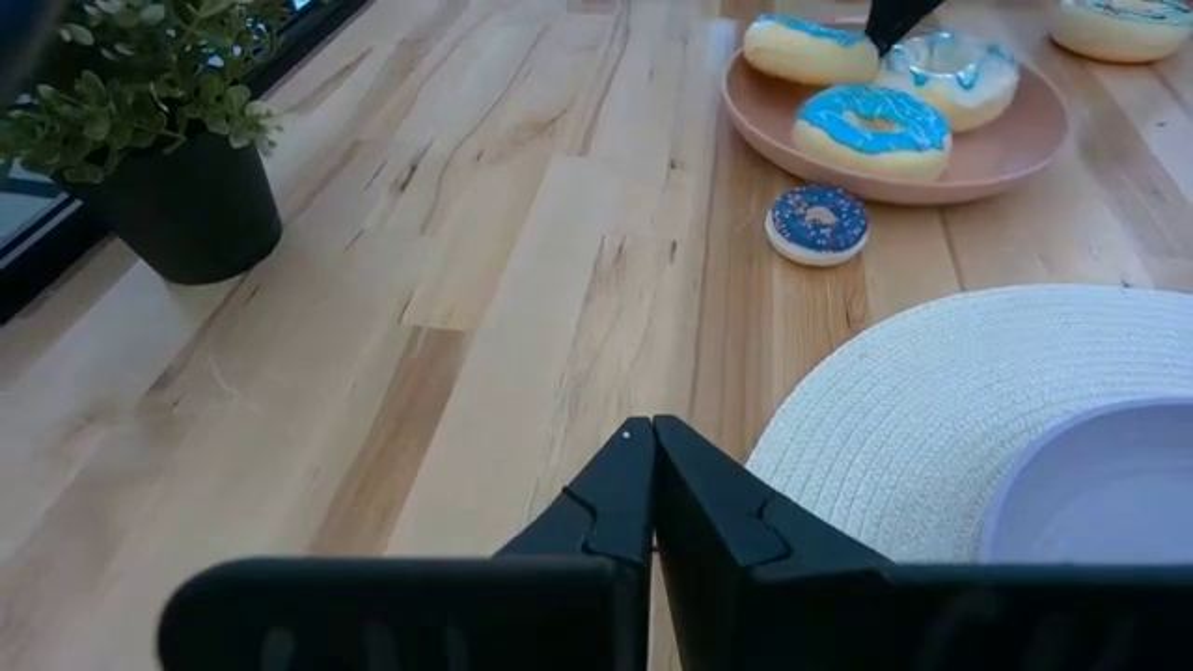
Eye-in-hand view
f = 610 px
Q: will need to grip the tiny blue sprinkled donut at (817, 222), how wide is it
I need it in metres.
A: 0.049
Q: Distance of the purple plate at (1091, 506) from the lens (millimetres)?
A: 198
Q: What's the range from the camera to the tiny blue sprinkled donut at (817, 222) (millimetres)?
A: 291
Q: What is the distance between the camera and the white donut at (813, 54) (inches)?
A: 14.1
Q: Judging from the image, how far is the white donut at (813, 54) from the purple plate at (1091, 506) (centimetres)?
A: 27.9
